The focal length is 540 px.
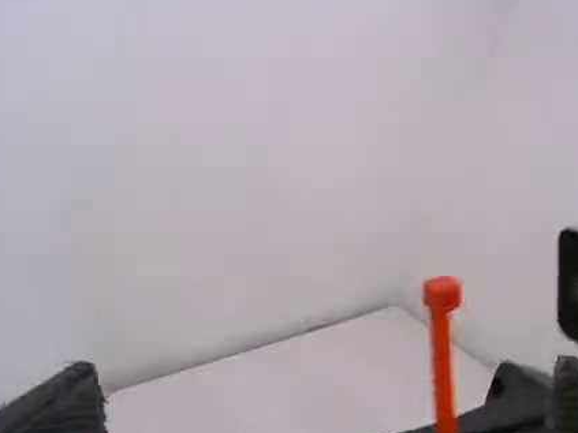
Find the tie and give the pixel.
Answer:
(442, 385)

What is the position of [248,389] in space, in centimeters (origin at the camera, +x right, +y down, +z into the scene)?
(-5.1, 22.0, 69.2)

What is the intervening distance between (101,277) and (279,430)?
273mm

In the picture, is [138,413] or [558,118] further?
[558,118]

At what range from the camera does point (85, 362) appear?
1.951 ft

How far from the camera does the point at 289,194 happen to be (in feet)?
2.33

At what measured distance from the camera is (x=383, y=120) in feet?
2.58

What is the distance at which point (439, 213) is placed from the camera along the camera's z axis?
3.266 feet

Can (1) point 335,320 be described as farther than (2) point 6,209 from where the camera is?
Yes

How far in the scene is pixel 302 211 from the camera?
746mm

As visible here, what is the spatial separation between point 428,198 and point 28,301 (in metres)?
0.70

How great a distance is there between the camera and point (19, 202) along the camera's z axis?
0.47 metres

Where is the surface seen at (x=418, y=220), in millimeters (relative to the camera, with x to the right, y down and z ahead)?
(246, 7, 997)

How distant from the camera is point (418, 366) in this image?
2.871 ft

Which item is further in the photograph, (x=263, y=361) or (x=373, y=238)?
(x=373, y=238)

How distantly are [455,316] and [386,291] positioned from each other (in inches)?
5.40

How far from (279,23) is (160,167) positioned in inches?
7.90

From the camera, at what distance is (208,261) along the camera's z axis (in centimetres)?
66.2
